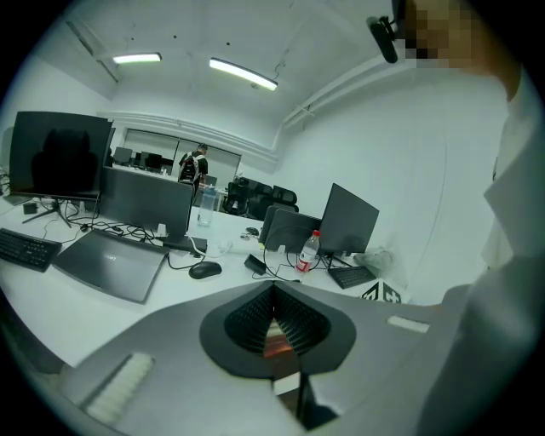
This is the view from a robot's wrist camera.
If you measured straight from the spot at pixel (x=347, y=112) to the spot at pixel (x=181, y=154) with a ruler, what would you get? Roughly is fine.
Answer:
3.8 m
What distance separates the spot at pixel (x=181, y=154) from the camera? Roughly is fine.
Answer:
2.8 m
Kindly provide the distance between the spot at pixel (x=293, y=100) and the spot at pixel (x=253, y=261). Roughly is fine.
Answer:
3.5 m
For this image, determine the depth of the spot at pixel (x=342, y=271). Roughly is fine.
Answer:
0.7 m
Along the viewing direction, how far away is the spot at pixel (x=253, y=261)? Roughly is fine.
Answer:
0.5 m
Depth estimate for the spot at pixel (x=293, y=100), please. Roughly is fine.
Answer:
2.4 m
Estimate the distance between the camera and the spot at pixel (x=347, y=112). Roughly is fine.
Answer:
1.5 m
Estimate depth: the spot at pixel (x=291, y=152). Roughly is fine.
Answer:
3.0 m
